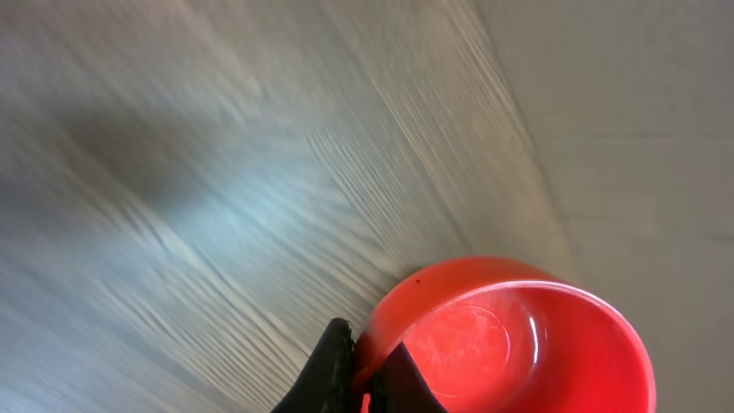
Give the depth of the spot at pixel (529, 23) relative to the camera. Measure in centimetres. A rough figure will do. Reply in plain English.
=> Its depth is about 38 centimetres.
Of the spot at pixel (153, 368) and the spot at pixel (616, 234), which lies nearer to the camera? Reply in plain English.
=> Should be the spot at pixel (153, 368).
Guess how far the spot at pixel (78, 293) is from the lens. Measure in centimetres. A rough figure will do. Reply in plain English.
=> Maybe 24 centimetres.
